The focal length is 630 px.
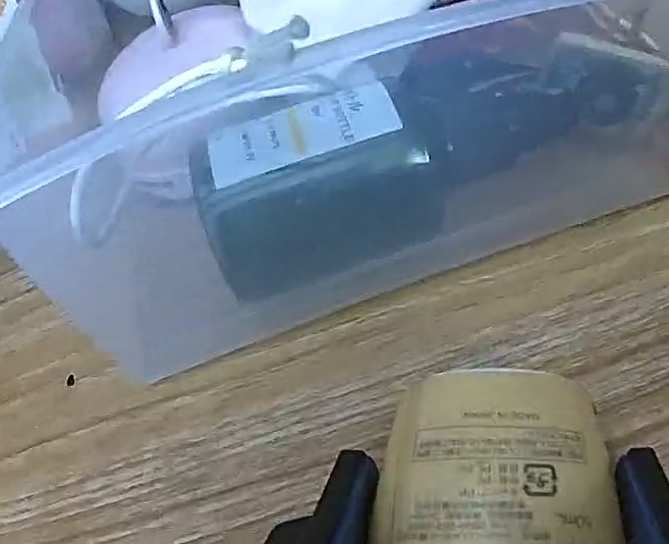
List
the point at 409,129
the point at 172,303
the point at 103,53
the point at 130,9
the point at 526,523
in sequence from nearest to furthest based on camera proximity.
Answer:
the point at 526,523 → the point at 409,129 → the point at 172,303 → the point at 103,53 → the point at 130,9

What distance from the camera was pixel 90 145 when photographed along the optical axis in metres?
0.098

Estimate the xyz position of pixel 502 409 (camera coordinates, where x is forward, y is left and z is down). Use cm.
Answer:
(10.6, -2.9, 2.4)

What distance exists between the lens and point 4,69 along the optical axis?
129mm

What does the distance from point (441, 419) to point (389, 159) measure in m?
0.050

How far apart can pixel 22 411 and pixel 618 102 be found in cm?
17.3

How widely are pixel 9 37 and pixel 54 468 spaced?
10.9 centimetres

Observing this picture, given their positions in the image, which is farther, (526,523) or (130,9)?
(130,9)

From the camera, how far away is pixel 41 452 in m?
0.152

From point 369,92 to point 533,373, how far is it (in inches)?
2.34

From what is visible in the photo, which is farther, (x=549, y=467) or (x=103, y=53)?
(x=103, y=53)

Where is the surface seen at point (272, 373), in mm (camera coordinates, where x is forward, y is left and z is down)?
(152, 16, 24)

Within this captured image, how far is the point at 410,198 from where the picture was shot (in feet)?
0.430

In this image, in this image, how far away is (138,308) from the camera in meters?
0.135

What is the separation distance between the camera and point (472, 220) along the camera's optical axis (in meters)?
0.143

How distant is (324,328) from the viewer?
0.513 feet

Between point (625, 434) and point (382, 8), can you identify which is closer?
point (625, 434)

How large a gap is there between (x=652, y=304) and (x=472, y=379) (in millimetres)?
59

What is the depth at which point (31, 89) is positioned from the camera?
141mm

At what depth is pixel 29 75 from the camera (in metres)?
0.142

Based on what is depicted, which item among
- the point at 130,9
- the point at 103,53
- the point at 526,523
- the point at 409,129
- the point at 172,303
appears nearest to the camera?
the point at 526,523

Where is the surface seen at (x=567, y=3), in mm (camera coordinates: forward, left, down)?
(97, -38, -48)
